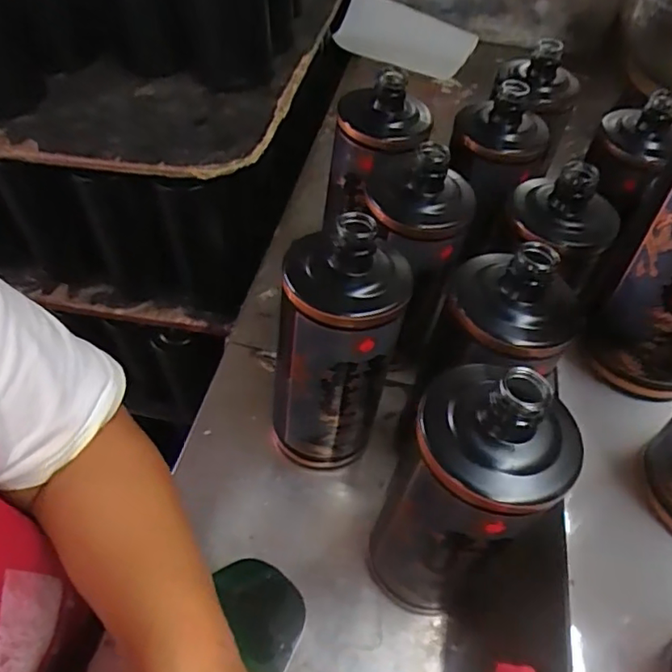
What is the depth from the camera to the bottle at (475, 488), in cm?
31.8
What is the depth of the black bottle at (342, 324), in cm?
38.6
